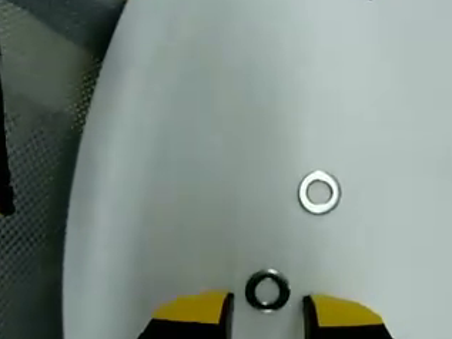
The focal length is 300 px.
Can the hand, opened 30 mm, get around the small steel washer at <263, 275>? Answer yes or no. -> yes
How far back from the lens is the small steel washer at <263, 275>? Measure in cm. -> 12.5
